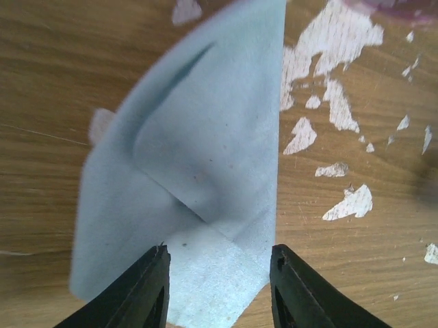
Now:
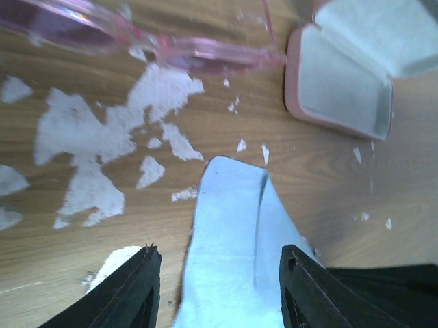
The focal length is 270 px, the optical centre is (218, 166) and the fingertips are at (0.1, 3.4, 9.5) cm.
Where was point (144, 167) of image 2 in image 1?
[297, 129]
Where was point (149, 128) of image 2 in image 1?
[312, 83]
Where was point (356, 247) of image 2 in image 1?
out of view
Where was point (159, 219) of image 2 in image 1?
[297, 194]
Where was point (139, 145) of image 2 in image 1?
[297, 101]
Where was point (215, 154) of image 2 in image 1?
[373, 128]
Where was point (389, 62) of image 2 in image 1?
out of view
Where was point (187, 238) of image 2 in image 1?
[319, 221]
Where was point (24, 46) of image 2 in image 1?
out of view
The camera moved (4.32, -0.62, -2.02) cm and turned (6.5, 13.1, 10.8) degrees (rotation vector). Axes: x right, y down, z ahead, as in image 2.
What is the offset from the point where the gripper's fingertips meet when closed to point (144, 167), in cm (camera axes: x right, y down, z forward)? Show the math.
In image 1: (297, 129)
Lens distortion: small
Without the rotation = (297, 129) rotated by (-6.5, -13.1, -10.8) degrees = (228, 153)
Parallax in x = 228 - 144 = 84 px
Pixels from centre = 228 - 218 = 10 px
Depth = (focal length * move right - pixels from centre * move ahead) / parallax = (270 * 4.32 - 10 * (-2.02)) / 84 = (1166.4 - (-20.2)) / 84 = 1186.6 / 84 = 14.1 cm
Right of the camera = (x - centre x) * depth / focal length = (144 - 218) * 14.1 / 270 = -3.9 cm
Down from the camera = (y - centre y) * depth / focal length = (167 - 166) * 14.1 / 270 = 0.1 cm
From the fingertips = (right, down, depth) - fingertips = (-3.9, 0.1, 14.1) - (0.1, 3.4, 9.5) = (-4.0, -3.3, 4.6) cm
Would closing now pinch that exact spot? no
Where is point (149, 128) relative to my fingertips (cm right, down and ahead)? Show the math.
In image 1: (312, 83)
Lens distortion: small
Without the rotation = (312, 83) rotated by (-6.5, -13.1, -10.8) degrees = (232, 109)
Parallax in x = 232 - 149 = 83 px
Pixels from centre = 232 - 218 = 14 px
Depth = (focal length * move right - pixels from centre * move ahead) / parallax = (270 * 4.32 - 14 * (-2.02)) / 83 = (1166.4 - (-28.28)) / 83 = 1194.68 / 83 = 14.4 cm
Right of the camera = (x - centre x) * depth / focal length = (149 - 218) * 14.4 / 270 = -3.7 cm
Down from the camera = (y - centre y) * depth / focal length = (128 - 166) * 14.4 / 270 = -2.0 cm
From the fingertips = (right, down, depth) - fingertips = (-3.7, -2.0, 14.4) - (0.1, 3.4, 9.5) = (-3.8, -5.4, 4.9) cm
Would closing now pinch that exact spot? no
